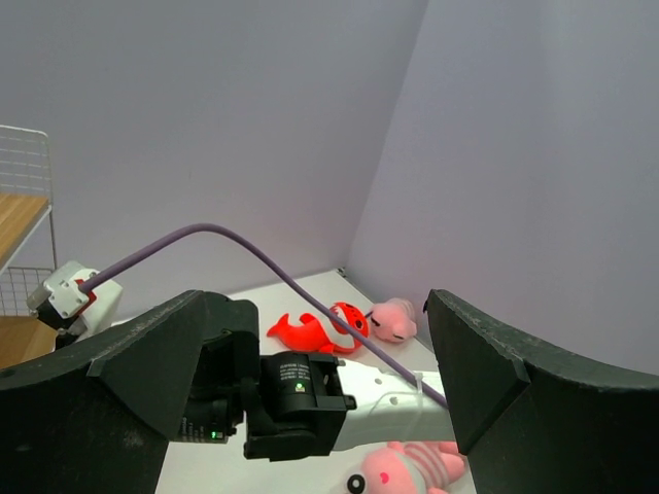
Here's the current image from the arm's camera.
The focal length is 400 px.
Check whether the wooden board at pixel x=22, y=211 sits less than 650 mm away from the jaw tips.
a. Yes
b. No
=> a. Yes
